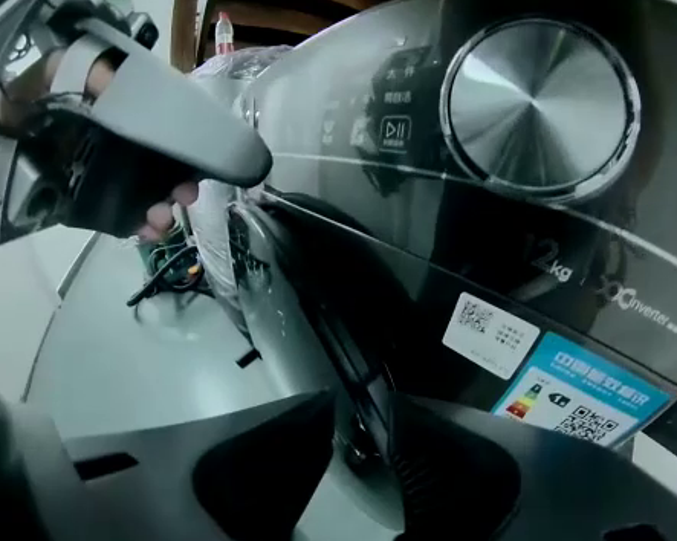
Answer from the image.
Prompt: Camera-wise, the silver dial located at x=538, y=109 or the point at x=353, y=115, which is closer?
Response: the silver dial located at x=538, y=109

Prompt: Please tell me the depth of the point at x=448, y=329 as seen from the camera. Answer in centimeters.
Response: 10.7 cm

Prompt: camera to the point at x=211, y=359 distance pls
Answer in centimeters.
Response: 90.2 cm

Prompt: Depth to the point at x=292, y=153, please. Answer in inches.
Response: 7.1 in

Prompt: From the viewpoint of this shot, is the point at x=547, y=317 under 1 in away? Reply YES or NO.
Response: NO

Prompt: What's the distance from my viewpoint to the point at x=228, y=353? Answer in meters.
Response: 0.928 m

